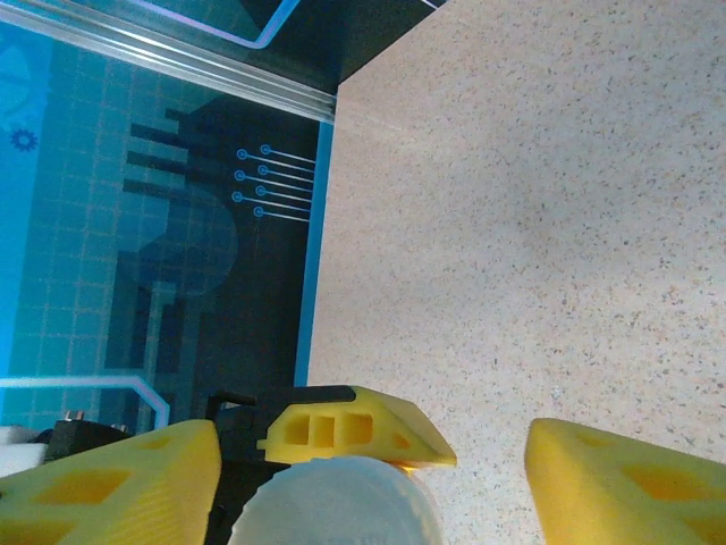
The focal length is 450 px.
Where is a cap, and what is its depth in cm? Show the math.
Location: (335, 505)
Opposite edges: (250, 500), (429, 500)
Apparent size = 429 - 250 = 179 px
True size: about 3.5 cm
Depth = focal length * true size / apparent size = 450 * 3.5 / 179 = 8.8 cm
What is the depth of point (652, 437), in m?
0.281
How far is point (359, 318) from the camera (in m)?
0.613
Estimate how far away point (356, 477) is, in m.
0.087
